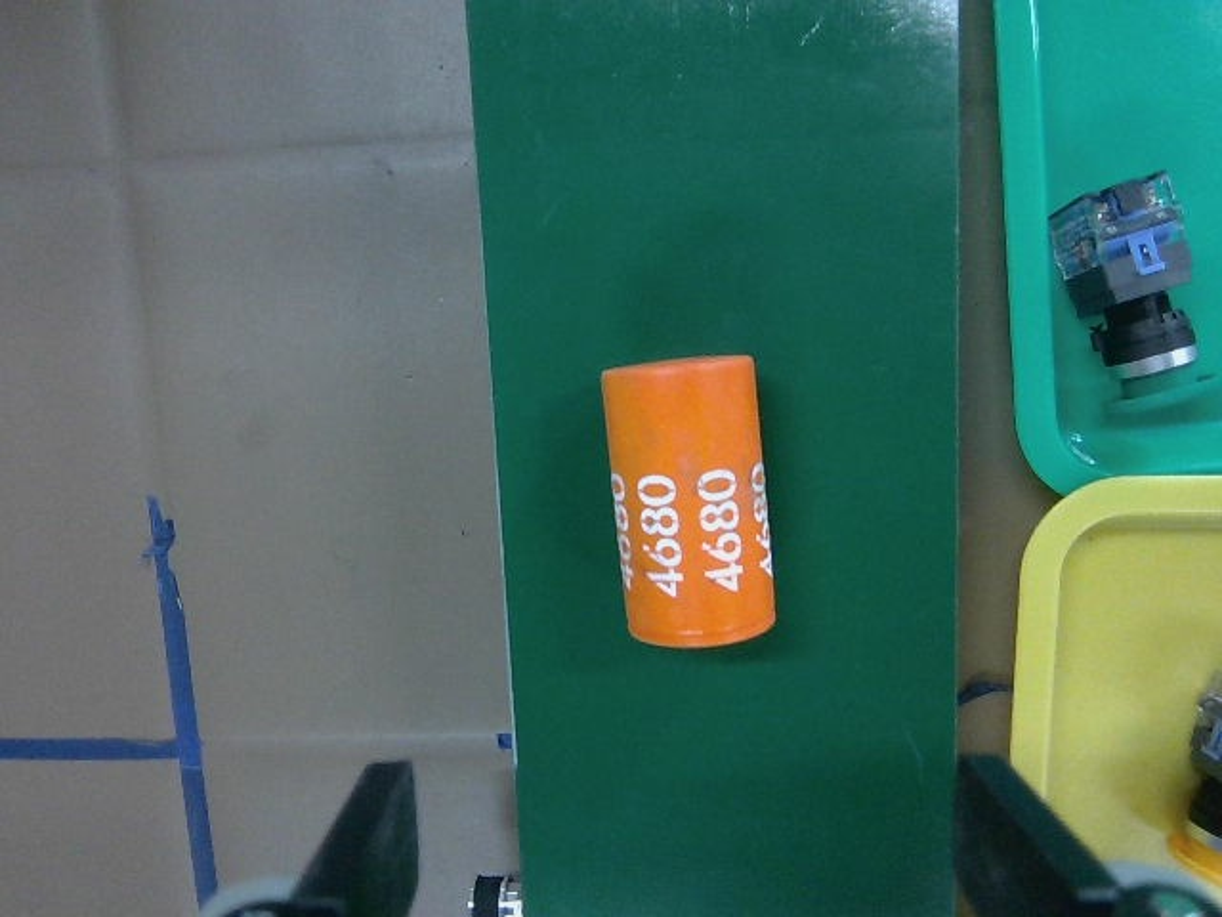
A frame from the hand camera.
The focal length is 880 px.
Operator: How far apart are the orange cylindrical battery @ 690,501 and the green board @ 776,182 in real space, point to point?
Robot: Approximately 10.3cm
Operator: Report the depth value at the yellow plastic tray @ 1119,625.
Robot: Approximately 35.2cm
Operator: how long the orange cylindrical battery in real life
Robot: Approximately 8.4cm
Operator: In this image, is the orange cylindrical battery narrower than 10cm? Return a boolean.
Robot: True
